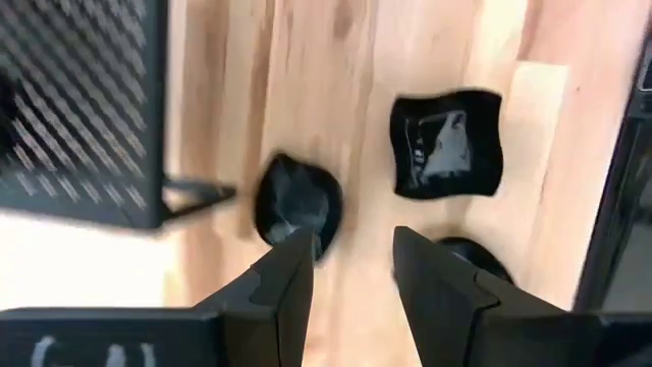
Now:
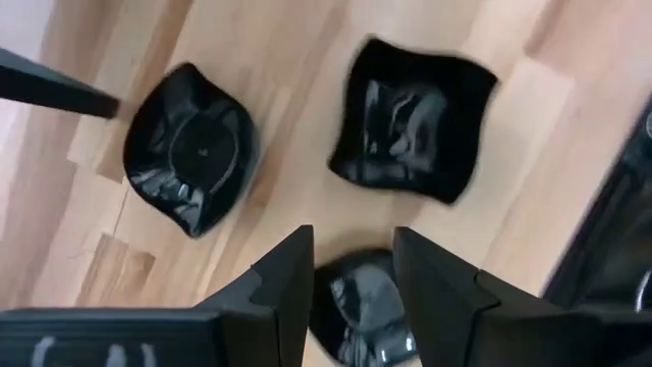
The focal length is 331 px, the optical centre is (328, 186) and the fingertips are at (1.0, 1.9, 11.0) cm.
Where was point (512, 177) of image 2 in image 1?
[536, 159]
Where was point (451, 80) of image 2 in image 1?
[465, 107]
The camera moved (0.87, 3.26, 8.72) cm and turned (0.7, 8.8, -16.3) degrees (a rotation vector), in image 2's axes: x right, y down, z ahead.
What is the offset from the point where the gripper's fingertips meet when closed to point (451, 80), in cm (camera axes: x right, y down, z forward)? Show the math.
Match in image 1: (465, 107)
Lens distortion: small
With the camera's turn undone = (465, 107) rotated by (-0.7, -8.8, 16.3) degrees = (424, 148)
Disparity in y = 148 - 80 = 68 px
Pixels from centre = 148 - 186 = -38 px
Depth = (focal length * move down - pixels from centre * move ahead) / disparity = (331 * 3.26 - (-38) * 8.72) / 68 = (1079.06 - (-331.36)) / 68 = 1410.42 / 68 = 20.7 cm
Right of the camera = (x - centre x) * depth / focal length = (451 - 328) * 20.7 / 331 = 7.7 cm
Down from the camera = (y - centre y) * depth / focal length = (80 - 186) * 20.7 / 331 = -6.6 cm
From the fingertips = (right, down, depth) - fingertips = (7.7, -6.6, 20.7) - (1.0, 1.9, 11.0) = (6.7, -8.5, 9.7) cm
Would the fingertips close on that exact spot? no
